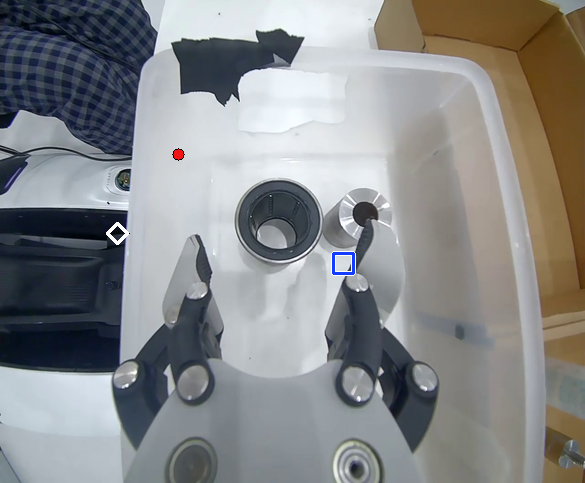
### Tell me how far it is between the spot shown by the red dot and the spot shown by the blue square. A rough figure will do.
approx. 16 cm

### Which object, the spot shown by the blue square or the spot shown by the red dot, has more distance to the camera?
the spot shown by the blue square

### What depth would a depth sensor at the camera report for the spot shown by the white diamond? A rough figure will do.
approx. 50 cm

